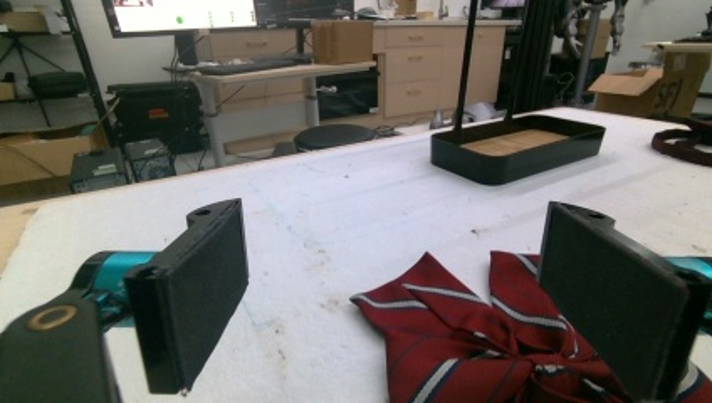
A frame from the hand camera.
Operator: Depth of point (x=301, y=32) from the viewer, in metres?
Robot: 1.869m
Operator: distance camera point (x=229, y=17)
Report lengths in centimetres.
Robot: 157.8cm
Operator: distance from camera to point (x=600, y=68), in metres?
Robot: 3.292m
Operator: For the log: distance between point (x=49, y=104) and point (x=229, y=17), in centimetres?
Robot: 154.0cm
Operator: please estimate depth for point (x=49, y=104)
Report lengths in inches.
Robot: 89.0in
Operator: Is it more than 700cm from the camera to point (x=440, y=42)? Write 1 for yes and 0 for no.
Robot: 0
